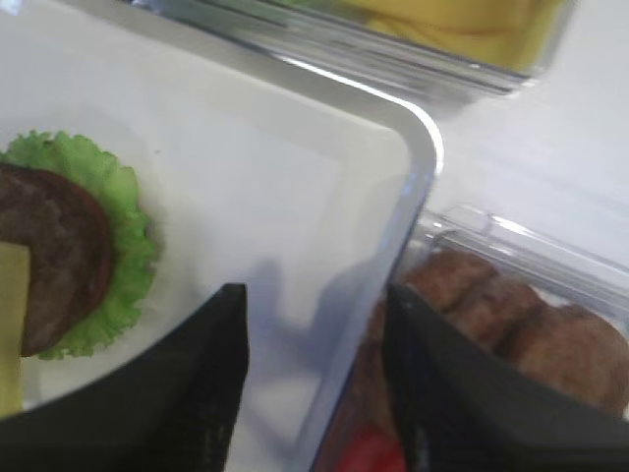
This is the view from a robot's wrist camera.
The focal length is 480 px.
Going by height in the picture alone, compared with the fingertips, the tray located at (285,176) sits higher.
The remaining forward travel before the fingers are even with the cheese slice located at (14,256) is 10.5 centimetres.
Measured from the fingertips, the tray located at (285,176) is 14.9 centimetres away.
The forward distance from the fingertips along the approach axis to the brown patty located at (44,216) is 11.1 centimetres.
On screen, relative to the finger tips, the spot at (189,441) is lower.
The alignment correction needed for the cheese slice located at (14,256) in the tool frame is 14.0 centimetres left and 2.4 centimetres down.
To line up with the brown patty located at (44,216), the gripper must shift left.
